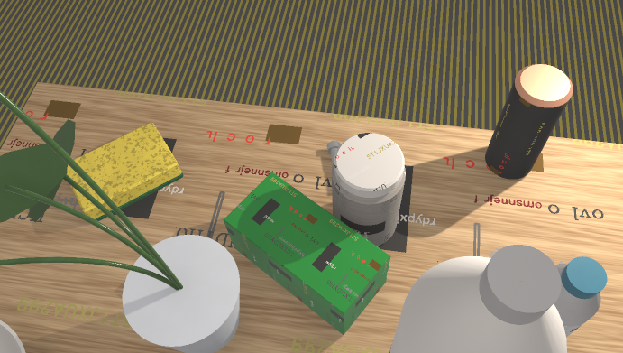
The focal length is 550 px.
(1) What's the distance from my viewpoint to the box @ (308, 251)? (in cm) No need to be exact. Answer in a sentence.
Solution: I'd estimate 50 cm.
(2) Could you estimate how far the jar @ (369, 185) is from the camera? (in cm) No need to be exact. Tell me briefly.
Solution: 47 cm, roughly.
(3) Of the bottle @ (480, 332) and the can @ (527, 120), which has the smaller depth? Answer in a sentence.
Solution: It looks like the bottle is nearer.
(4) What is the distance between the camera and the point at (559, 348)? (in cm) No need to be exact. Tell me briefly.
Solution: Somewhere near 27 cm.
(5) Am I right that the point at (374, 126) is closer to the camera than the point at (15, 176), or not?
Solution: no
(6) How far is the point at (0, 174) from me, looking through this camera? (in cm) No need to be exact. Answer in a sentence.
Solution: It's about 38 cm away.
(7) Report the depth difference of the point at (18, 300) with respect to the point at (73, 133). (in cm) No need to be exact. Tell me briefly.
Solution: 13 cm behind.
